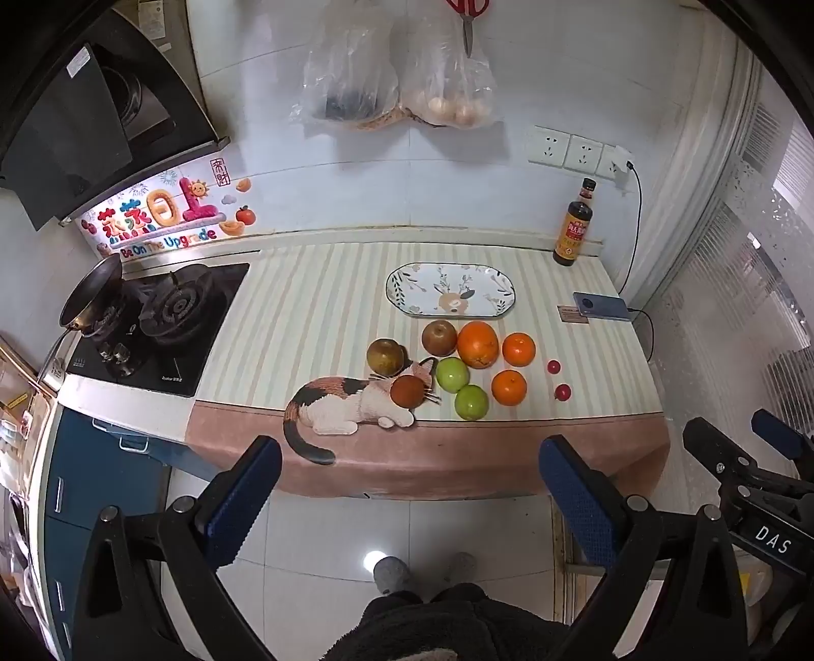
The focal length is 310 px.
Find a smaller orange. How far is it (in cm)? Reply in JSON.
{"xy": [510, 389], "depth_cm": 50.4}
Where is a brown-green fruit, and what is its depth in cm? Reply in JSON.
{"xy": [385, 354], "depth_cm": 53.2}
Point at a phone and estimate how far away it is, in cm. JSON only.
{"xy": [598, 306], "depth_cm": 65.7}
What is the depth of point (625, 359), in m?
0.577
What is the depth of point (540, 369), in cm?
57.0
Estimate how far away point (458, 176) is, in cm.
63.5
